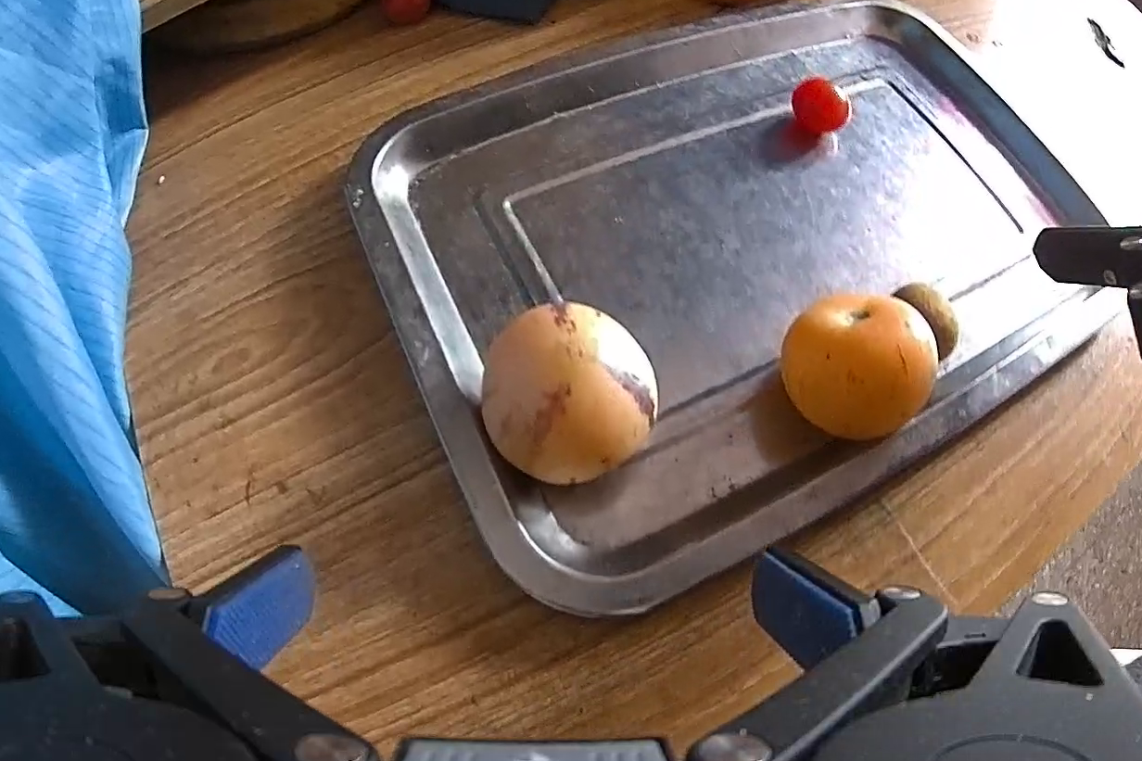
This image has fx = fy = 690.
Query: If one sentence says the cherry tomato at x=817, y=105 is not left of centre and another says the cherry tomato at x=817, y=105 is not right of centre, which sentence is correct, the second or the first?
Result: the first
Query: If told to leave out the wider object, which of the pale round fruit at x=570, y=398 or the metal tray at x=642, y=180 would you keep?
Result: the pale round fruit
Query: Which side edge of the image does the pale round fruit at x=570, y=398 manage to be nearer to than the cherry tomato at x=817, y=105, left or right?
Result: left
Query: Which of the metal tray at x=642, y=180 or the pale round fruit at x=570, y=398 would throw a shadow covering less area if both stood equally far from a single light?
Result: the pale round fruit
